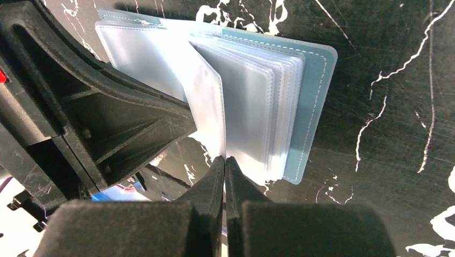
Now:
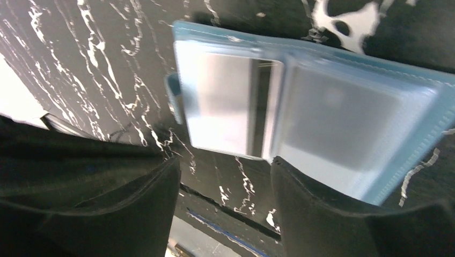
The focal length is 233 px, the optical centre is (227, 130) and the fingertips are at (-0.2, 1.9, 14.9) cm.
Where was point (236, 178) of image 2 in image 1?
[197, 153]
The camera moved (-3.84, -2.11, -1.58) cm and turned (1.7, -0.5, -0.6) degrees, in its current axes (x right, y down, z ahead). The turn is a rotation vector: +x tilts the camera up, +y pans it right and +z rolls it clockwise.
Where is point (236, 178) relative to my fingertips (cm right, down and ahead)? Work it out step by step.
Same point in image 1: (197, 153)
Lens distortion: small
Without the rotation = (197, 153) rotated by (-1.7, 0.5, 0.6) degrees = (199, 160)
Disparity in x = 199 − 236 = -37 px
Pixels from centre = 199 − 227 = -28 px
Depth = (focal length × move right − pixels from centre × move ahead) ÷ disparity = (233 × (-3.84) − (-28) × (-1.58)) ÷ (-37) = (-894.72 − 44.24) ÷ (-37) = -938.96 ÷ (-37) = 25.4 cm
Right of the camera ≈ 0.9 cm
Down from the camera ≈ 5.1 cm
Offset = (right, down, depth) − fingertips = (0.9, 5.1, 25.4) − (-0.2, 1.9, 14.9) = (1.1, 3.2, 10.5) cm
If I closed now, would that point be between the fingertips? no
